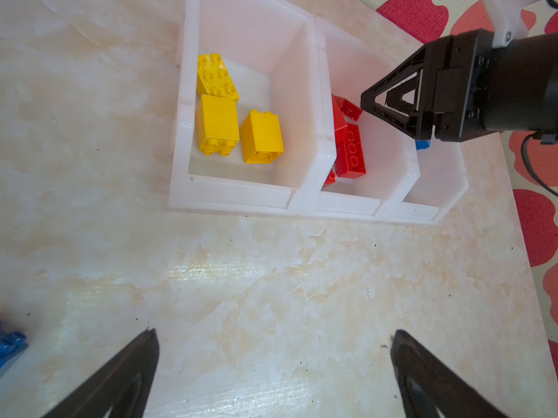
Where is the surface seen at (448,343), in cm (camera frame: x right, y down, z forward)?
(25.1, 18.6, 36.5)

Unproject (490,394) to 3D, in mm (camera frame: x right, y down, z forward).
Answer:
(331, 272, 389)

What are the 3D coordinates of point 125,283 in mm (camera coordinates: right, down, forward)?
(-121, 55, 187)

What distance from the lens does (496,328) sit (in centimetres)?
43.7

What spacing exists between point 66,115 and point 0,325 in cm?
14.5

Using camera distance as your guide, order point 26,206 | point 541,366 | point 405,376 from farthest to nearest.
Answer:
point 541,366 > point 26,206 > point 405,376

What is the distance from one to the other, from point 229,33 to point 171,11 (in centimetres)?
7.2

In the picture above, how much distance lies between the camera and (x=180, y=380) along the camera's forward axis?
0.19 m

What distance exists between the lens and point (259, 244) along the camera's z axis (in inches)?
9.79

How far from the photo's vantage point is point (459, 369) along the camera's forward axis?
0.36 m

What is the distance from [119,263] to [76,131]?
0.347 feet

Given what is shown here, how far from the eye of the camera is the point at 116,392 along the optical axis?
0.07m

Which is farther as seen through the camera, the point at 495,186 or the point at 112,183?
the point at 495,186

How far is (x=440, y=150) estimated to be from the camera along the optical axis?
13.65 inches

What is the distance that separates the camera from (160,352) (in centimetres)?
19.1

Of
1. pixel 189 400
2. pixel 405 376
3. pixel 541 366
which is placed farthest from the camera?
pixel 541 366

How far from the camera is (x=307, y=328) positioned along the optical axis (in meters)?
0.26

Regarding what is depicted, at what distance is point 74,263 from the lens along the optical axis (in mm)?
174

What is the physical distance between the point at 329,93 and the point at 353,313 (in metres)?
0.23

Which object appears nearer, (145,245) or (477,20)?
(145,245)

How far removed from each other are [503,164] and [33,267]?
85.5 cm

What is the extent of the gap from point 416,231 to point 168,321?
36.1 cm

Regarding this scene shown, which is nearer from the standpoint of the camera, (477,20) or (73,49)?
(73,49)
